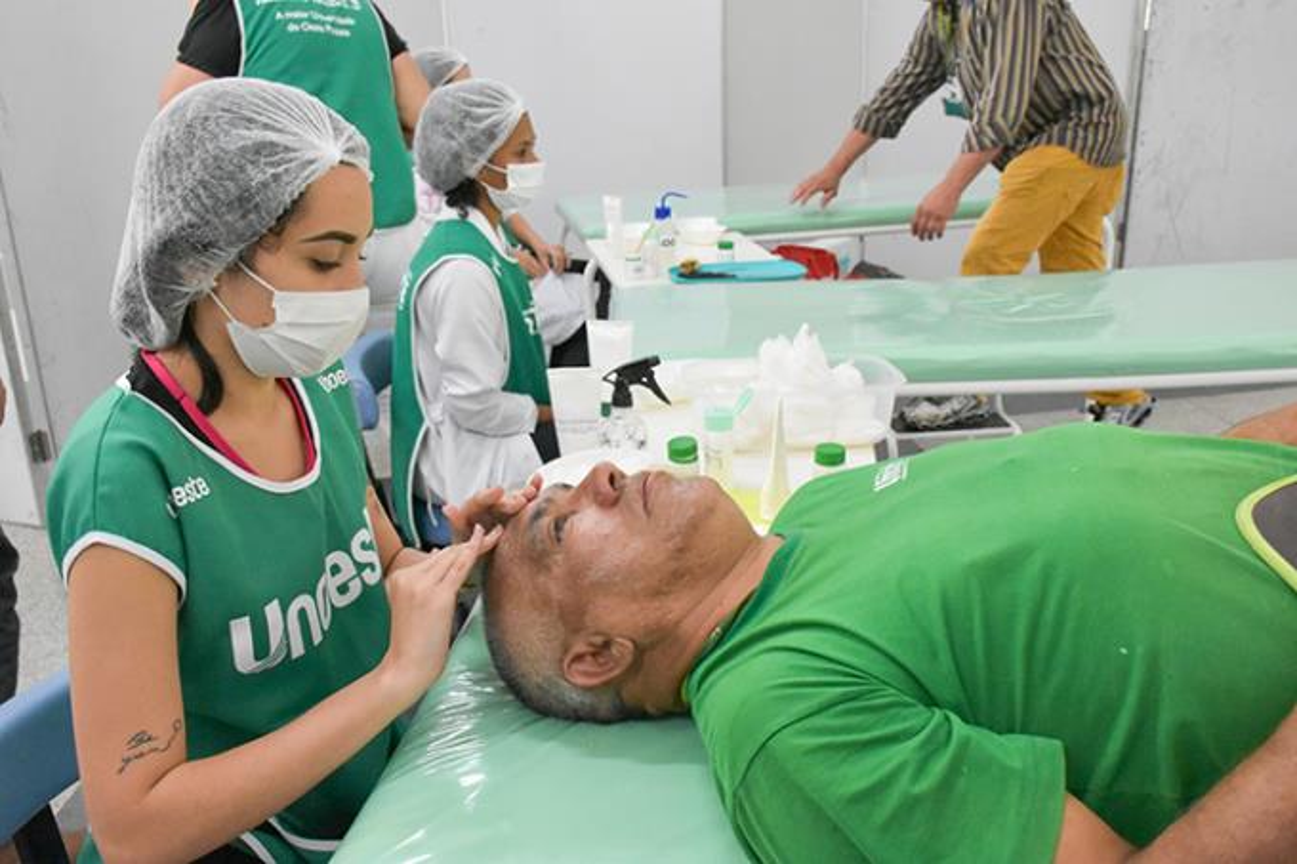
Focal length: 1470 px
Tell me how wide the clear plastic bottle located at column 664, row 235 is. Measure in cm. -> 5.5 cm
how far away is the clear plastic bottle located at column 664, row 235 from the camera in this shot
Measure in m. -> 2.973 m
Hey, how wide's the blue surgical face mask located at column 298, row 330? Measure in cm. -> 14.4 cm
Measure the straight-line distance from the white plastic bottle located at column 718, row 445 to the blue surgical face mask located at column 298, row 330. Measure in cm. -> 62.6 cm
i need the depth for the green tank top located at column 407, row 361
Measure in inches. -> 94.1 in
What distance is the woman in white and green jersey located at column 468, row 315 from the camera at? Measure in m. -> 2.306 m
